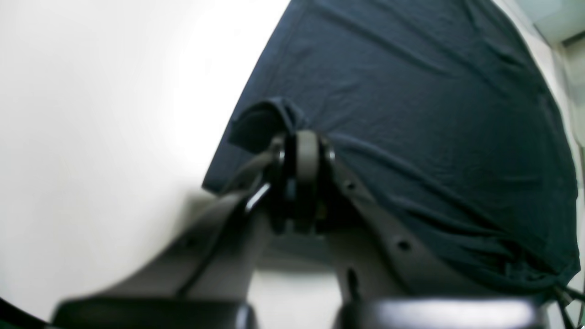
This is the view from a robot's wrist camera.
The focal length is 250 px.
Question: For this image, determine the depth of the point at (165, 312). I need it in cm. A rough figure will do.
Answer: About 4 cm.

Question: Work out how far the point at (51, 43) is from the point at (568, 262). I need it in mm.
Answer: It comes to 753 mm.

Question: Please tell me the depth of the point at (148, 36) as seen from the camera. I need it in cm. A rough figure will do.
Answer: It's 20 cm away.

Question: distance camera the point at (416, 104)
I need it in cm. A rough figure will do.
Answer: The point at (416, 104) sits about 33 cm away.

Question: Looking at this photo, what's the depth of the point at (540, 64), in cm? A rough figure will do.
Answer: Looks like 56 cm.

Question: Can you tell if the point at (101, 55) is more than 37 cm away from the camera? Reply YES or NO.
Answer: NO

